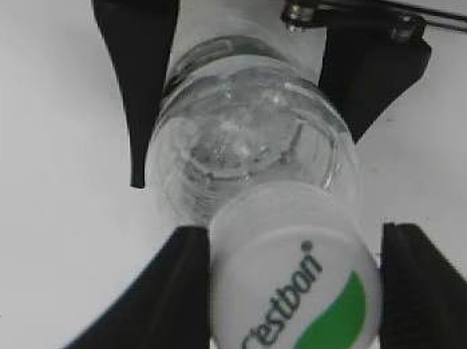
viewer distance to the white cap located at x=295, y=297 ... 11.1cm.
